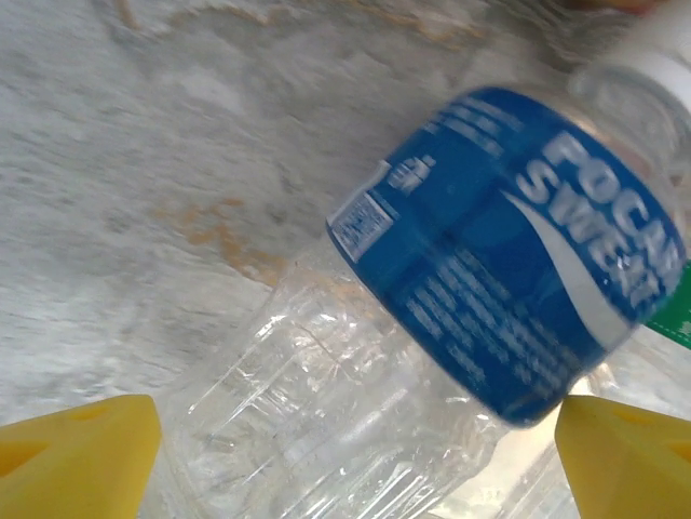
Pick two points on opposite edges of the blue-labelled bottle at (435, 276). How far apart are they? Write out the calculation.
Real size ≈ 5.8 cm
Edge pixels: (356, 192), (556, 404)
Size in pixels = sqrt((556 - 356)^2 + (404 - 192)^2) = 291 px
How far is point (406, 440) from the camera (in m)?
0.152
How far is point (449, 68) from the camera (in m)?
0.119
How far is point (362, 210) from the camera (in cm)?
8.9
